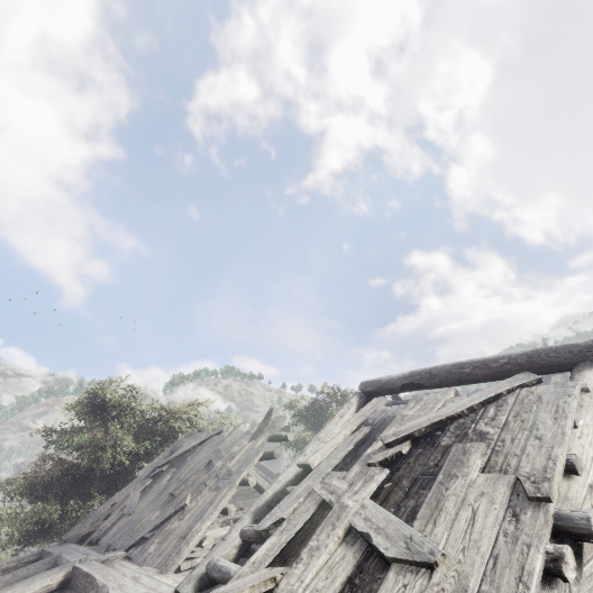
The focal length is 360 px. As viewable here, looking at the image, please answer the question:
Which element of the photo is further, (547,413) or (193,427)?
(193,427)

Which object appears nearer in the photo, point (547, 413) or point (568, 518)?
point (568, 518)

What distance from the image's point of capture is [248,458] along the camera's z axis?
908 centimetres

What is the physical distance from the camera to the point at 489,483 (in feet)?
11.5

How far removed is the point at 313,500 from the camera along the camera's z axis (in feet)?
16.0

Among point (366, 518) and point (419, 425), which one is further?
point (419, 425)

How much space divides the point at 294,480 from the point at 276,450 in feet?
7.62

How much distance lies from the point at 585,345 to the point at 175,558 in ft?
26.6

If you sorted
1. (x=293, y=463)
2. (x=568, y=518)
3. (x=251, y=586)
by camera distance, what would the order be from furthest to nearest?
(x=293, y=463), (x=251, y=586), (x=568, y=518)

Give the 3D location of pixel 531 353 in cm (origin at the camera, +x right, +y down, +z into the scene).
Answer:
(383, 96, 560)

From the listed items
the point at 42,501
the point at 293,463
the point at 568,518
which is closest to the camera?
the point at 568,518

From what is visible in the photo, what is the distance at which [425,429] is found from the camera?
5.07m

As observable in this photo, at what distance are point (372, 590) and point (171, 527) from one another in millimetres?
6893

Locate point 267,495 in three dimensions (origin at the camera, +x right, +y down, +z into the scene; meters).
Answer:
(-0.48, 3.55, 6.28)

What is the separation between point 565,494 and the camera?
3163 millimetres

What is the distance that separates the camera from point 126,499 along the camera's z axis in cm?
1184

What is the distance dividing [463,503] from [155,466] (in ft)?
42.3

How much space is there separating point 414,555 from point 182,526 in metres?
6.81

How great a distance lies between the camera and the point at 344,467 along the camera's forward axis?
541 centimetres

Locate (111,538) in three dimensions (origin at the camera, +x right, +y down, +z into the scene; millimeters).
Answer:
(-4954, 6605, 9863)

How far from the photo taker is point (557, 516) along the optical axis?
9.40 feet

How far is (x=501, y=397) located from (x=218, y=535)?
8.69 m

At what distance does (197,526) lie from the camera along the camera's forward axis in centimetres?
752
